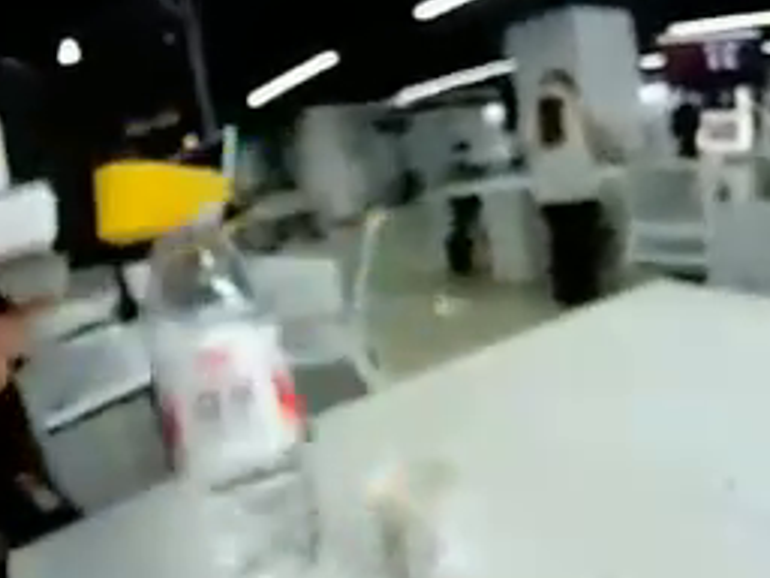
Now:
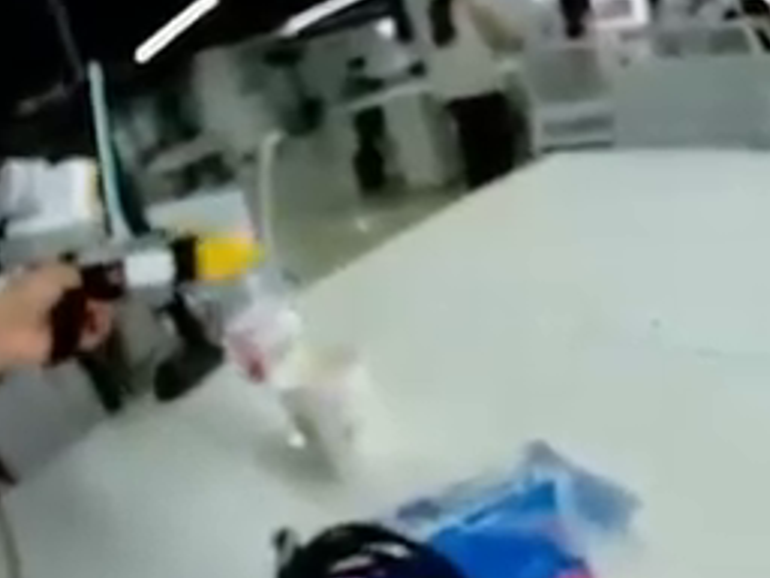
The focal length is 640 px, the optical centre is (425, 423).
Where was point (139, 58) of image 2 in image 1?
[251, 103]
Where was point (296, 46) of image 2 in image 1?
[404, 117]
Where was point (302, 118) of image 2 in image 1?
[400, 191]
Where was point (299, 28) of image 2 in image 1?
[409, 100]
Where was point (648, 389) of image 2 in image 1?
[715, 553]
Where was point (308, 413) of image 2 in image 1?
[392, 526]
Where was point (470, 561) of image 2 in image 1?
out of view
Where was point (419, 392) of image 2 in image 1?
[500, 519]
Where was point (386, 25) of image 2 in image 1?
[494, 111]
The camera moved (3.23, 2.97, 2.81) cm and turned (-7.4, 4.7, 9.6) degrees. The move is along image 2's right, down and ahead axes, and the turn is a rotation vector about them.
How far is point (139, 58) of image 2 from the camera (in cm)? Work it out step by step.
Match in image 1: (251, 103)
Lens distortion: too large to triangulate
Depth ~ 408.4 cm
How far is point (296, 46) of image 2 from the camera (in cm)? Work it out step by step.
Match in image 1: (404, 117)
Lens distortion: too large to triangulate
Depth ~ 431.9 cm
